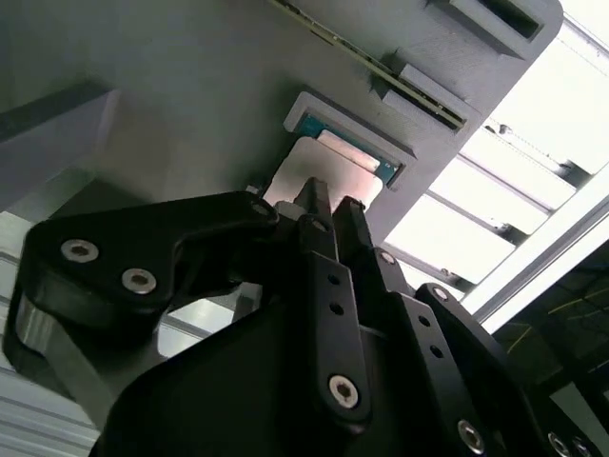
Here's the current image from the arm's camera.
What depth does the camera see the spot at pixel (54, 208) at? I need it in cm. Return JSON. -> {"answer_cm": 19.6}
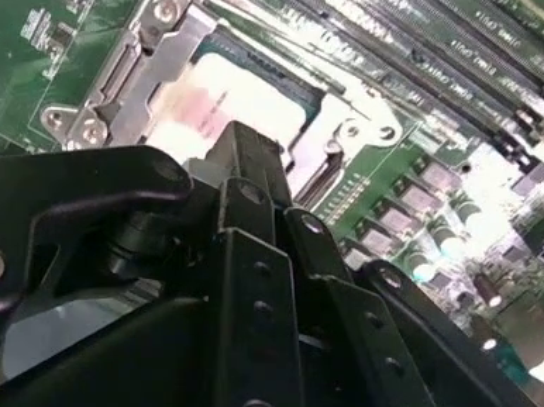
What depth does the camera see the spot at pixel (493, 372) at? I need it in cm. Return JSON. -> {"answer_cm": 10.8}
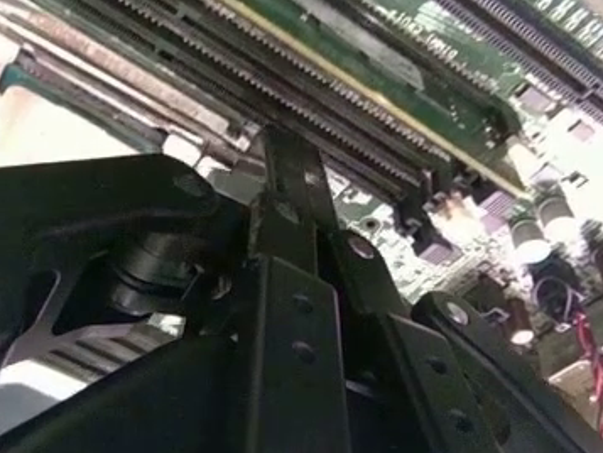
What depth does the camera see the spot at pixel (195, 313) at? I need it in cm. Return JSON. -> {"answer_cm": 11.1}
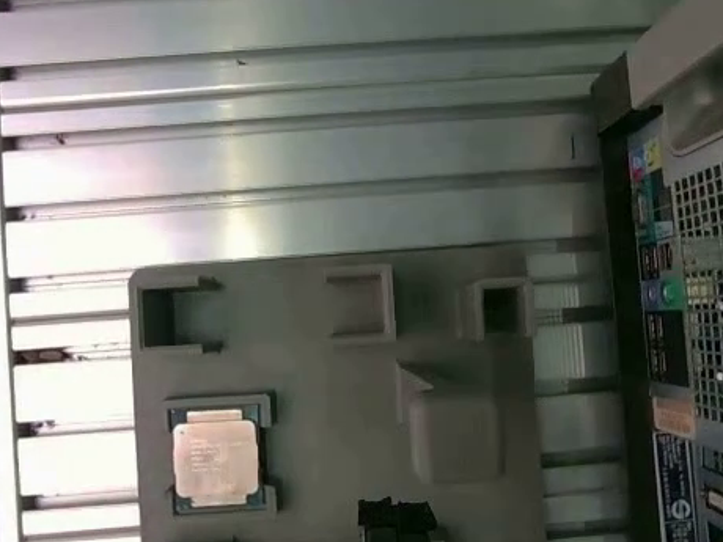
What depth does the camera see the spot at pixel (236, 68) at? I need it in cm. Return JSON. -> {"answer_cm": 35.2}
